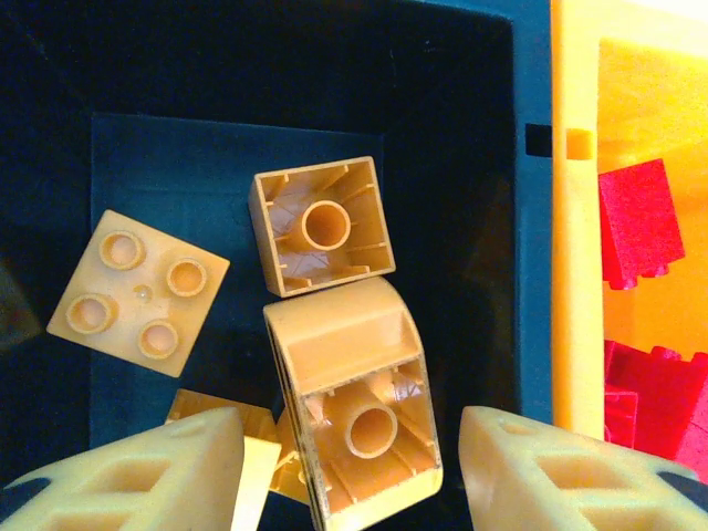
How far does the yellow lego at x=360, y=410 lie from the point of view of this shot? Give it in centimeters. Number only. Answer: 10
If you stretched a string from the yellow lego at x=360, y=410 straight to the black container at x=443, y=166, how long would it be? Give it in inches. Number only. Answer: 3
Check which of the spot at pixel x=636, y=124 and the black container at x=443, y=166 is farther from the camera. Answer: spot at pixel x=636, y=124
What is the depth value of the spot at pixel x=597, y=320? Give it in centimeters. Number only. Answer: 9
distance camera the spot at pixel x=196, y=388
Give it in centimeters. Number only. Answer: 14
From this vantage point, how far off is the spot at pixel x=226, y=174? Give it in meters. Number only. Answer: 0.15
